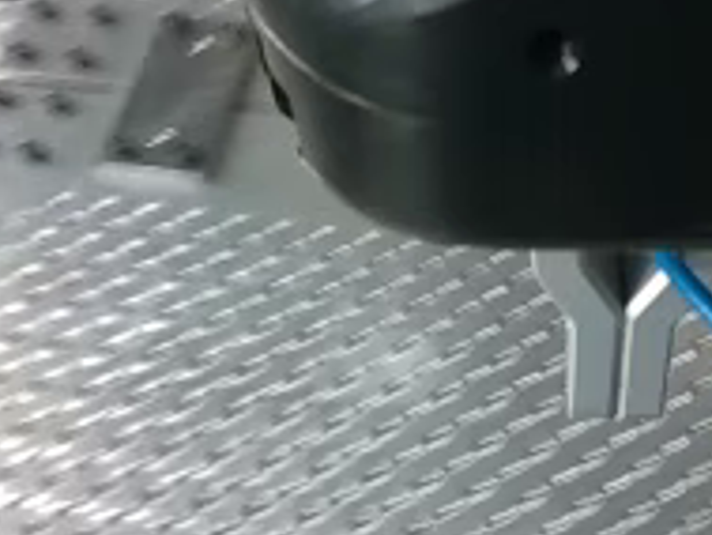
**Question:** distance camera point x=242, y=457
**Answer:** Point x=242, y=457 sits about 447 mm away.

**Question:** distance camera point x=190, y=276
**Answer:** Point x=190, y=276 sits about 503 mm away.

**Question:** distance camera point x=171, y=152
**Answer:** Point x=171, y=152 sits about 541 mm away.

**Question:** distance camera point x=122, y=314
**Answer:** Point x=122, y=314 sits about 497 mm away.

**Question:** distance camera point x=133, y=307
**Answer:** Point x=133, y=307 sits about 498 mm away.

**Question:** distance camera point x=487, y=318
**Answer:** Point x=487, y=318 sits about 467 mm away.

